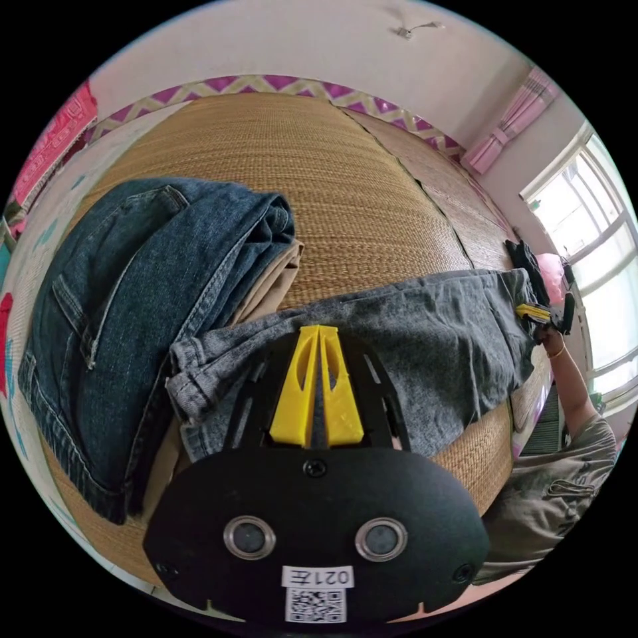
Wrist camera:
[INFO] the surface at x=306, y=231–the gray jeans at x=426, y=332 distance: 22.7 centimetres
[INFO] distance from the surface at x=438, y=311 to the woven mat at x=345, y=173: 37.5 centimetres
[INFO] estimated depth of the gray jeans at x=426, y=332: 23.3 centimetres
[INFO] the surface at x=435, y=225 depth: 39.1 centimetres
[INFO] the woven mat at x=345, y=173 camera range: 36.1 centimetres
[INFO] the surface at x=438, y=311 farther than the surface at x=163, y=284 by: 15.3 centimetres
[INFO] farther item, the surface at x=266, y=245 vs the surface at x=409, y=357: The surface at x=409, y=357
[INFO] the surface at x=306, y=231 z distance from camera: 26.5 centimetres
